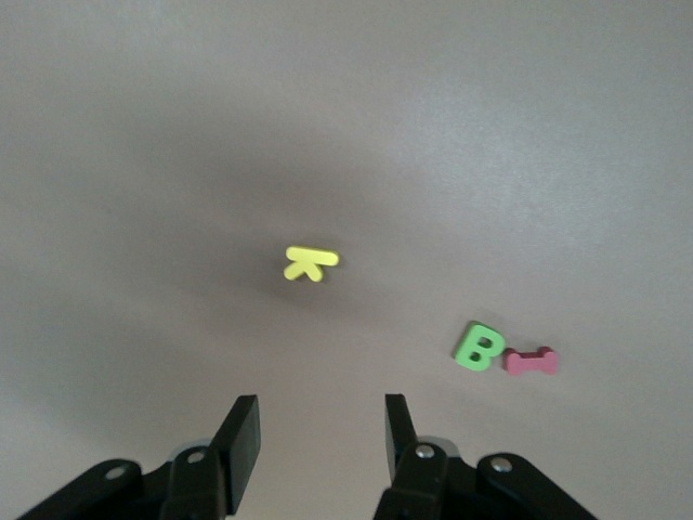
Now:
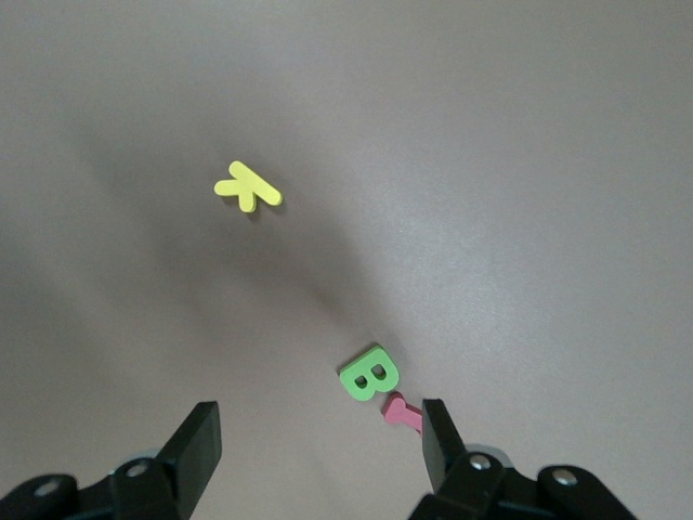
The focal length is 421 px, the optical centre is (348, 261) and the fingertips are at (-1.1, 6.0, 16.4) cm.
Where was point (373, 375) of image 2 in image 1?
[481, 347]
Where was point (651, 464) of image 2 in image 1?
out of view
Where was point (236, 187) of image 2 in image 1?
[300, 267]
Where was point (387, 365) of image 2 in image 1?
[489, 334]
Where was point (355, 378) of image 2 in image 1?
[469, 356]
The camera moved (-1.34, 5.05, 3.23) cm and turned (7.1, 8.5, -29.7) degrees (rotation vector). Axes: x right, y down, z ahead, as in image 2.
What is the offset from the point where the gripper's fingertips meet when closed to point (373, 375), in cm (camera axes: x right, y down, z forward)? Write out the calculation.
Match in image 1: (481, 347)
Lens distortion: small
With the camera's turn undone = (481, 347) rotated by (-7.1, -8.5, 29.7) degrees = (348, 438)
Parallax in y = 438 - 375 = 63 px
Pixels from centre = 438 - 261 = 177 px
Depth = (focal length * move down - pixels from centre * move ahead) / parallax = (421 * 5.05 - 177 * 3.23) / 63 = (2126.05 - 571.71) / 63 = 1554.34 / 63 = 24.7 cm
Right of the camera = (x - centre x) * depth / focal length = (373 - 348) * 24.7 / 421 = 1.5 cm
Down from the camera = (y - centre y) * depth / focal length = (375 - 261) * 24.7 / 421 = 6.7 cm
Offset = (right, down, depth) - fingertips = (1.5, 6.7, 24.7) - (-1.1, 6.0, 16.4) = (2.6, 0.7, 8.3) cm
Between the fingers? no
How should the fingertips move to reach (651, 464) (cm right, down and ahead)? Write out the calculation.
Match in image 1: out of view, so can't triangulate
Estimated depth ~ 25.2 cm
Right of the camera ~ 18.4 cm
Down from the camera ~ 12.3 cm
Offset = (right, down, depth) - fingertips = (18.4, 12.3, 25.2) - (-1.1, 6.0, 16.4) = (19.5, 6.3, 8.8) cm
Between the fingers? no
